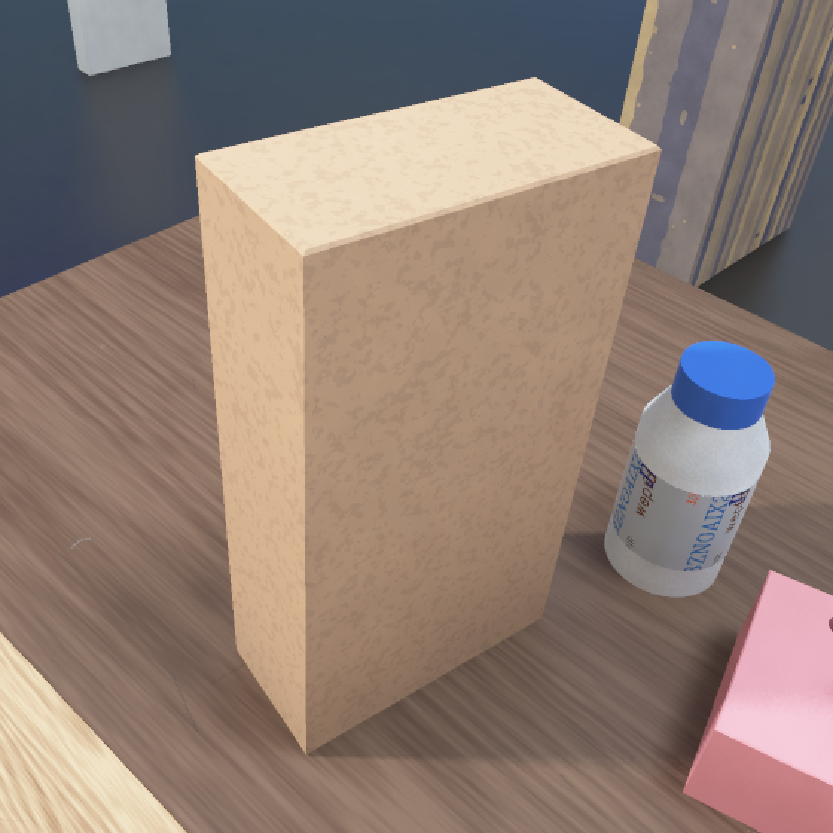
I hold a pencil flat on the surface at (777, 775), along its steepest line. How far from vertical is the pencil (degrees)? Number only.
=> 0
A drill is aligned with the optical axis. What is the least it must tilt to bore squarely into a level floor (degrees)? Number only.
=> 49
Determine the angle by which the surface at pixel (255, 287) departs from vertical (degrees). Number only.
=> 0
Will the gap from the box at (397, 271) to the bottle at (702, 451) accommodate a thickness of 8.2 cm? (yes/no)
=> No.
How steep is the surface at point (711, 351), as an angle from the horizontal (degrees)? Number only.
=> 0
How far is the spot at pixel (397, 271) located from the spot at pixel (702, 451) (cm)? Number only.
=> 15.5
